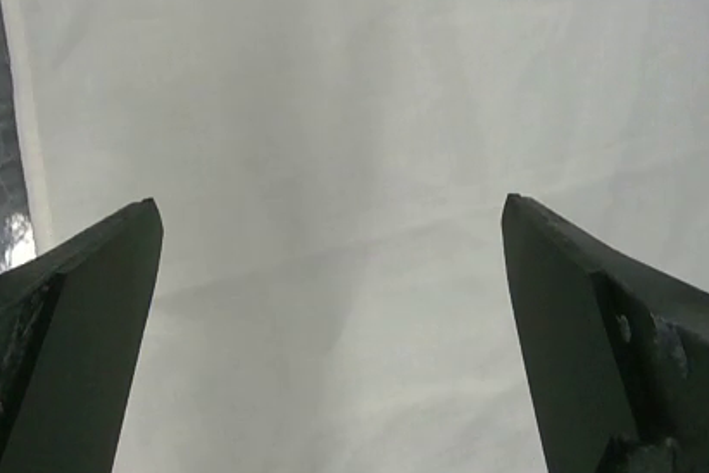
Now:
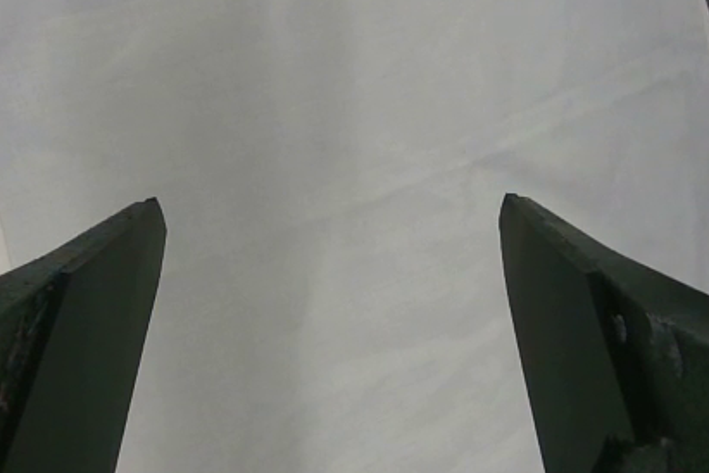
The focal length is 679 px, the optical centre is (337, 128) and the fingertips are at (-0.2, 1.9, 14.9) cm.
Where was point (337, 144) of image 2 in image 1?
[381, 170]
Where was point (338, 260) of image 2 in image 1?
[374, 287]
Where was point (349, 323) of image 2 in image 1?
[379, 352]
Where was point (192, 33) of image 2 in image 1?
[252, 51]
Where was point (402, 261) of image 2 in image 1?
[437, 295]
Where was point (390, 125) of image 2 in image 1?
[437, 157]
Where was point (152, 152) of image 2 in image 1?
[202, 164]
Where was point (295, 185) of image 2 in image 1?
[337, 208]
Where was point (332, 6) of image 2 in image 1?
[390, 35]
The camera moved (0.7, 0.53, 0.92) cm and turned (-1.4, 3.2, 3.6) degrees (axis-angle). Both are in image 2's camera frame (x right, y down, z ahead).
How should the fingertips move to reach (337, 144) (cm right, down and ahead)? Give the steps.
Match in image 1: (381, 170)
Lens distortion: small
With the camera's turn undone = (381, 170) rotated by (1.4, -3.2, -3.6) degrees = (345, 152)
Disparity in x = 345 - 337 = 8 px, too small to triangulate
Estimated depth ≈ 37.4 cm
Right of the camera = (x - centre x) · depth / focal length = (337 - 337) · 37.4 / 679 = 0.0 cm
Down from the camera = (y - centre y) · depth / focal length = (144 - 128) · 37.4 / 679 = 0.9 cm
From the fingertips = (right, down, depth) - fingertips = (0.0, 0.9, 37.4) - (-0.2, 1.9, 14.9) = (0.2, -1.0, 22.5) cm
Between the fingers? no
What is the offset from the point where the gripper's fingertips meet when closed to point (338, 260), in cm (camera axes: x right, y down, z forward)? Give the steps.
Match in image 1: (374, 287)
Lens distortion: small
With the camera's turn undone = (374, 287) rotated by (1.4, -3.2, -3.6) degrees = (345, 268)
Disparity in y = 268 - 260 = 8 px, too small to triangulate
Estimated depth ≈ 36.9 cm
Right of the camera = (x - centre x) · depth / focal length = (338 - 337) · 36.9 / 679 = 0.1 cm
Down from the camera = (y - centre y) · depth / focal length = (260 - 128) · 36.9 / 679 = 7.2 cm
From the fingertips = (right, down, depth) - fingertips = (0.1, 7.2, 36.9) - (-0.2, 1.9, 14.9) = (0.3, 5.3, 22.0) cm
Between the fingers? no
